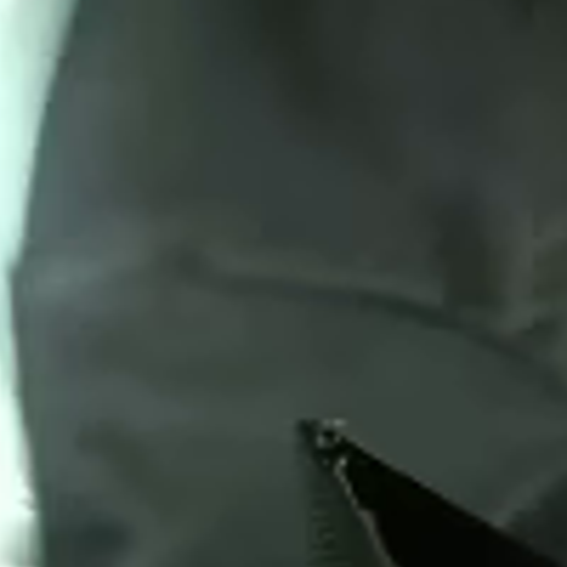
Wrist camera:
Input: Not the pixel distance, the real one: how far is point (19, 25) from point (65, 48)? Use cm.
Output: 0.9 centimeters
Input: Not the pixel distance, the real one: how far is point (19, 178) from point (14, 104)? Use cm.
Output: 1.6 centimeters
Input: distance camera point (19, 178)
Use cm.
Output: Looks like 21.8 centimeters.
